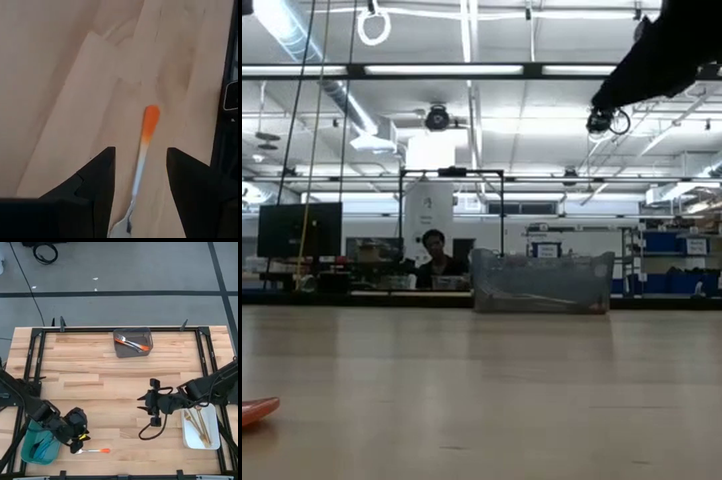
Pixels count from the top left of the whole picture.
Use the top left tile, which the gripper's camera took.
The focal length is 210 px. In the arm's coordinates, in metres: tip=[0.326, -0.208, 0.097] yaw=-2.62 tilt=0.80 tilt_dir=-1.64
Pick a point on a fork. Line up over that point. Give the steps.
Fork: pixel (139, 164)
Spot straight below the gripper: (81, 169)
Error right in the picture ≈ 0.060 m
Error up in the picture ≈ 0.007 m
Picture right, in the arm's axes = (cos(yaw), sin(yaw)) = (cos(-2.62), sin(-2.62)) = (-0.867, -0.498)
Picture up, in the arm's axes = (-sin(yaw), cos(yaw)) = (0.498, -0.867)
Move = error right * picture right + error up * picture up = 0.060 * (-0.867, -0.498) + 0.007 * (0.498, -0.867) = (-0.049, -0.036) m
Target = tip + move = (0.326, -0.208) + (-0.049, -0.036) = (0.277, -0.244) m
Length of the move = sqrt((-0.049)^2 + (-0.036)^2) = 0.061 m
Already lined up (within 0.02 m)? 0.061 >= 0.02, so no
